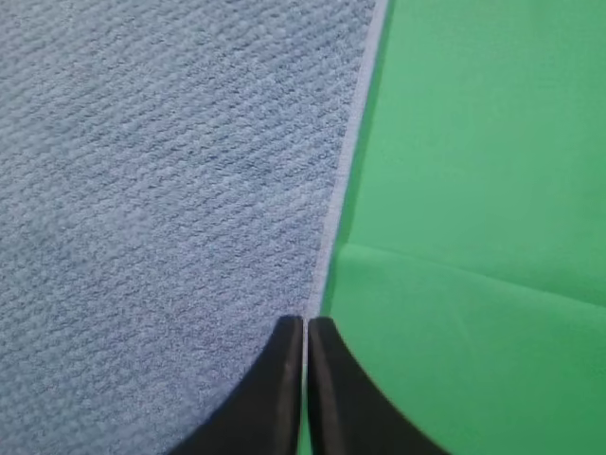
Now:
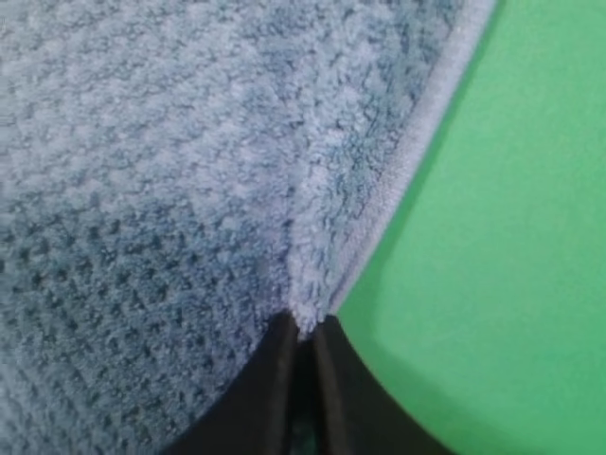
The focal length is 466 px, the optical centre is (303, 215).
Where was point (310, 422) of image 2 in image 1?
on the gripper
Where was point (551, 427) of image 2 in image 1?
[415, 222]
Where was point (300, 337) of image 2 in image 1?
on the gripper
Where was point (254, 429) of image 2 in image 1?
on the gripper
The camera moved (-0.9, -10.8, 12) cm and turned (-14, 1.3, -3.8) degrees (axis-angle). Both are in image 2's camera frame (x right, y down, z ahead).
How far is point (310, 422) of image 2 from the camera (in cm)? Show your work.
Same point in image 1: it moves with the camera, so can't triangulate
Depth by eye ≈ 10.4 cm
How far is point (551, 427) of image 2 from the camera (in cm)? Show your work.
Same point in image 1: (415, 222)
Lens distortion: small
Without the rotation = (415, 222) rotated by (14, -1.3, 3.8) degrees = (410, 114)
Shift in y = 114 - 427 = -313 px
Pixels from centre = 114 - 215 = -101 px
Depth = (focal length × move down - pixels from centre × move ahead) / shift = (466 × (-10.8) - (-101) × 12) / (-313) = (-5032.8 - (-1212)) / (-313) = -3820.8 / (-313) = 12.2 cm
